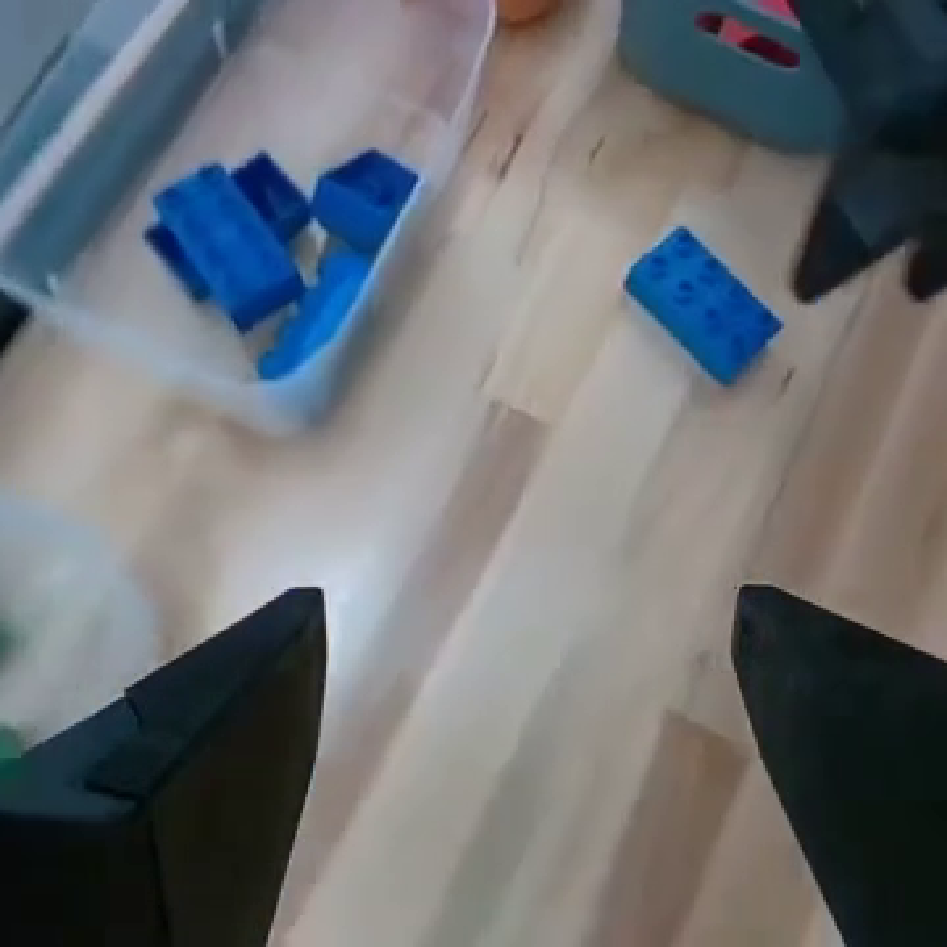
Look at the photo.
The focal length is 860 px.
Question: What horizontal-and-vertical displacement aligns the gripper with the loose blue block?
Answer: Move 0.10 metres right and 0.00 metres up to align with the loose blue block.

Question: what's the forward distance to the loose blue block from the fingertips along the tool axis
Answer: Looks like 0.28 metres.

